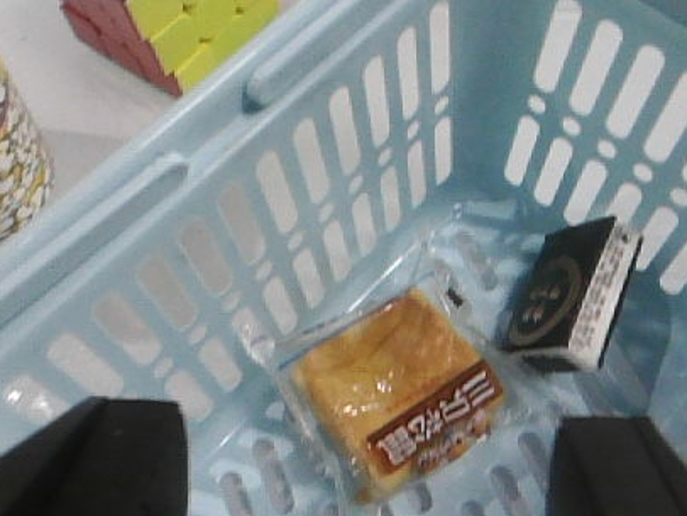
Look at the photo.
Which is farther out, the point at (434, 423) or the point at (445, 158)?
The point at (445, 158)

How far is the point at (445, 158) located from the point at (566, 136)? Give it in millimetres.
~65 millimetres

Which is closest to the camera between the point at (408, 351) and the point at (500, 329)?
The point at (408, 351)

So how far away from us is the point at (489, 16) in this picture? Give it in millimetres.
~342 millimetres

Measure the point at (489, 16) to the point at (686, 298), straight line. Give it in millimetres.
~164 millimetres

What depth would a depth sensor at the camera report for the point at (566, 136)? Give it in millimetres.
~377 millimetres

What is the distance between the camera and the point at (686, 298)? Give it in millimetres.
~390 millimetres

